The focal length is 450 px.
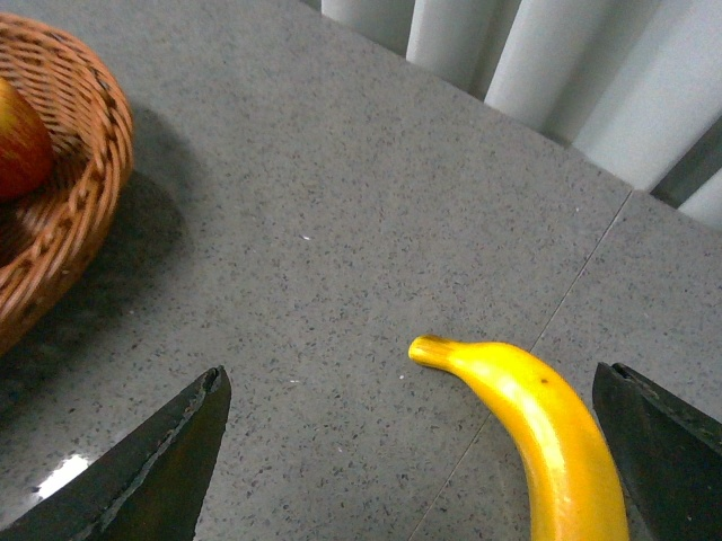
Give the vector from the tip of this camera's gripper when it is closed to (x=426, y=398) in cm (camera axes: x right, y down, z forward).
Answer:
(2.8, 4.6, 14.8)

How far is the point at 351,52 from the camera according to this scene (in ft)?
1.321

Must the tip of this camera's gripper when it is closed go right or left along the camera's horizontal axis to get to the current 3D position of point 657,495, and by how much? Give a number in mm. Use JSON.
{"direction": "right", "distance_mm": 43}

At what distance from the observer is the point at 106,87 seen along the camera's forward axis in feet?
0.857

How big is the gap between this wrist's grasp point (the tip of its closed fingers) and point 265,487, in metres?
0.157

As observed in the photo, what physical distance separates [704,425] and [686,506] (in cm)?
1.4

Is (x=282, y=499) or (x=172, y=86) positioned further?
(x=172, y=86)

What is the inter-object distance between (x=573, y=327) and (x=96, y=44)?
0.442 meters

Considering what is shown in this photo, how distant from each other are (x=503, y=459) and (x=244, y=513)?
0.134 meters

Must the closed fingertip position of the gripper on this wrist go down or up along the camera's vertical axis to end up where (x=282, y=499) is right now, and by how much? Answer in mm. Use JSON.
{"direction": "down", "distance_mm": 88}

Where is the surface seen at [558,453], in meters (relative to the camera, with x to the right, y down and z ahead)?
(0.089, 0.081, 0.203)

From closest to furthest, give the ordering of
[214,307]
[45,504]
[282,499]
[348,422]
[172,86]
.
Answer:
[45,504] < [282,499] < [348,422] < [214,307] < [172,86]

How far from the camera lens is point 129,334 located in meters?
0.255

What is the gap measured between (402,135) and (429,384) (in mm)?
198

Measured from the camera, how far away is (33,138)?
0.253 m

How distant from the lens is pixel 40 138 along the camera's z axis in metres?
0.258

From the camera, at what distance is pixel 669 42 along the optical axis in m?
0.289

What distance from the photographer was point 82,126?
285 mm

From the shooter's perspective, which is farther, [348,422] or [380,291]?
[380,291]

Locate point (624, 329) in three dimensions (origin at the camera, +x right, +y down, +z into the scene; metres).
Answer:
(0.164, 0.034, 0.280)

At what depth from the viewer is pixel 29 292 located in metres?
0.197

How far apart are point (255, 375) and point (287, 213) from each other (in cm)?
11.5

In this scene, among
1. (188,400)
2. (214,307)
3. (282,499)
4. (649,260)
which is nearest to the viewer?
(188,400)

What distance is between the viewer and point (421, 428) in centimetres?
24.1

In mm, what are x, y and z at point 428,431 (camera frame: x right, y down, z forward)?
(35, 83, 240)

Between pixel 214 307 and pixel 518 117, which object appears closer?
pixel 214 307

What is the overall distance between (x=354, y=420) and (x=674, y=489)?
7.17 inches
